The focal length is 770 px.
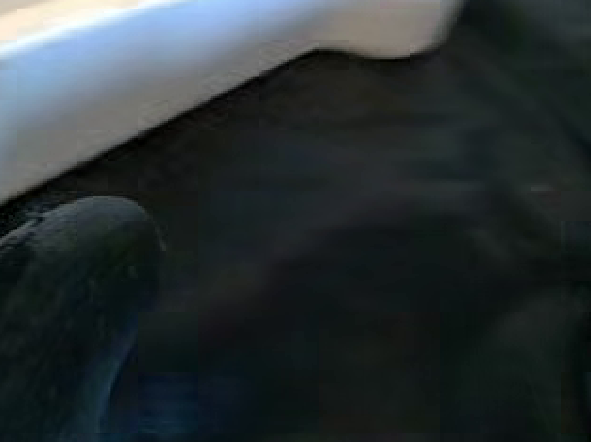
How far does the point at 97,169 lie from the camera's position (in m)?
0.162

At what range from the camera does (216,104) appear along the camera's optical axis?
0.187 meters

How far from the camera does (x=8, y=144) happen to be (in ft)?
0.443

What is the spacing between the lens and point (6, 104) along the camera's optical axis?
0.419 feet

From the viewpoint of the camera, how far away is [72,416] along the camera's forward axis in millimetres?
77

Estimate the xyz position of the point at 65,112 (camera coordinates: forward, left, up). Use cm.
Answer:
(14.0, 4.2, 2.0)

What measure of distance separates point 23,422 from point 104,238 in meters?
0.024

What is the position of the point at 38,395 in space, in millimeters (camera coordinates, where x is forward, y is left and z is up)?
(71, 23, -16)

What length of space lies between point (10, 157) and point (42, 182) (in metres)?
0.015

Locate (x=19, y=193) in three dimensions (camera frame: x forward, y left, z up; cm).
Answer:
(14.8, 5.3, 0.6)

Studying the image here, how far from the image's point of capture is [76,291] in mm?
78

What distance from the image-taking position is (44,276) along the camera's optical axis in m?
0.076

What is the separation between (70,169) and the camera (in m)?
0.156

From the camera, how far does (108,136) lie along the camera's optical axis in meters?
0.154

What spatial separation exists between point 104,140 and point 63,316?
0.085m
